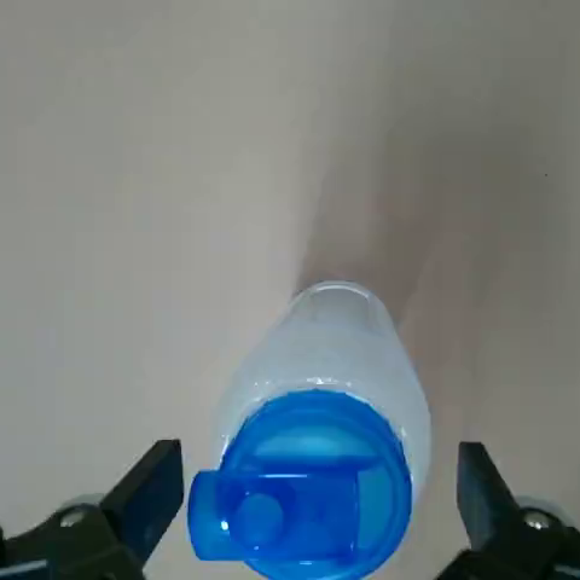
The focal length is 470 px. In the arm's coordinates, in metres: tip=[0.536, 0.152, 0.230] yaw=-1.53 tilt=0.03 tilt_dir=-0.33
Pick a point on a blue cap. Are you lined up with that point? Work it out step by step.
Blue cap: at (303, 500)
Where the gripper would land: (322, 448)
Offset right in the picture ≈ -0.005 m
Offset up in the picture ≈ -0.010 m
Picture right, in the arm's axes = (cos(yaw), sin(yaw)) = (cos(-1.53), sin(-1.53)) = (0.041, -0.999)
Picture up, in the arm's axes = (-sin(yaw), cos(yaw)) = (0.999, 0.041)
Move = offset right × picture right + offset up × picture up = -0.005 × (0.041, -0.999) + (-0.010) × (0.999, 0.041) = (-0.010, 0.005) m
Goal = tip + move = (0.536, 0.152) + (-0.010, 0.005) = (0.526, 0.157) m
Length of the move = √((-0.010)² + 0.005²) = 0.011 m
Lined up (within 0.02 m)? 0.011 < 0.02, so yes
